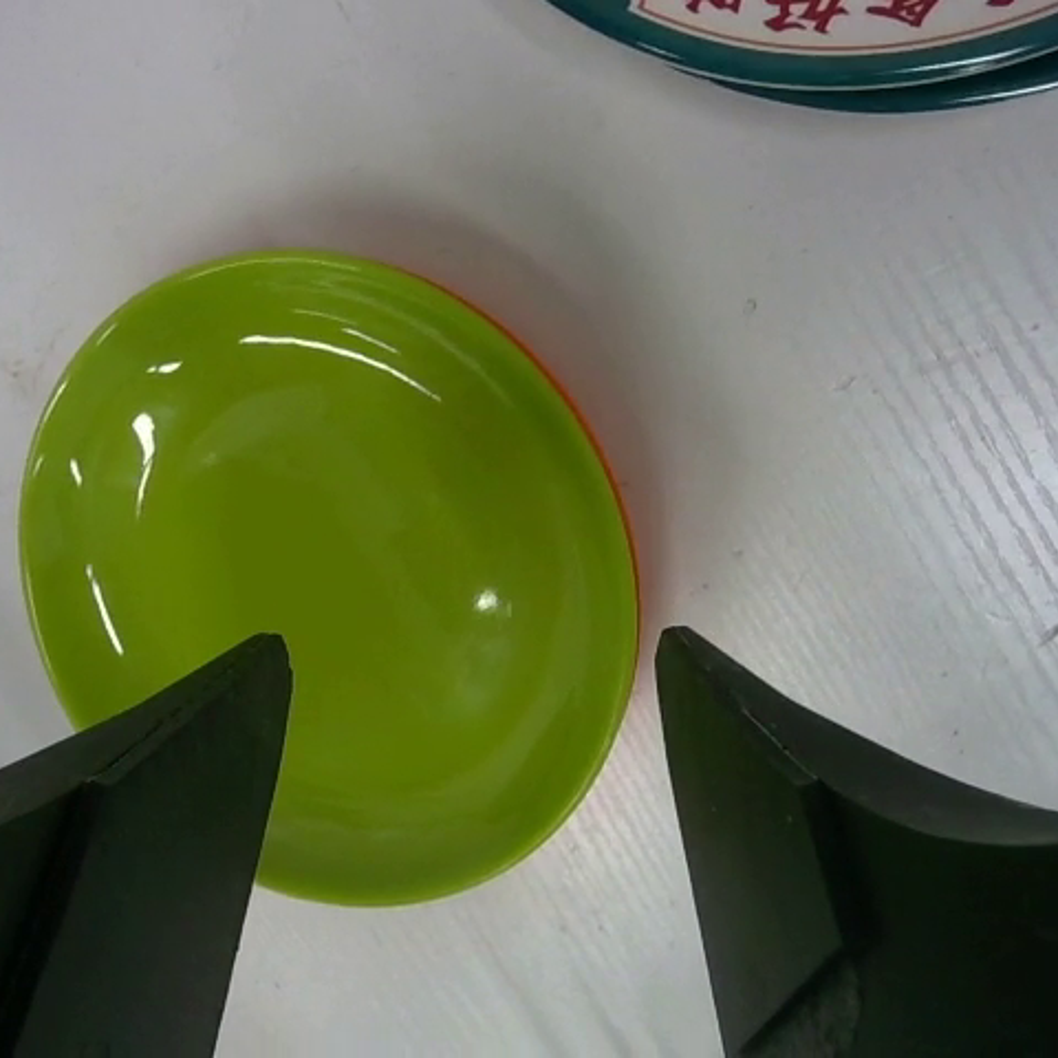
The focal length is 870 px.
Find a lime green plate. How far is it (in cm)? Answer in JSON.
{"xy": [300, 446], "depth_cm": 20.0}
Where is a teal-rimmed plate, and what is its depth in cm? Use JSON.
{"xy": [834, 45], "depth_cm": 13.7}
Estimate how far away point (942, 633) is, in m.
0.179
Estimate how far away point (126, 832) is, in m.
0.086
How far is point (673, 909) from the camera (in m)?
0.210
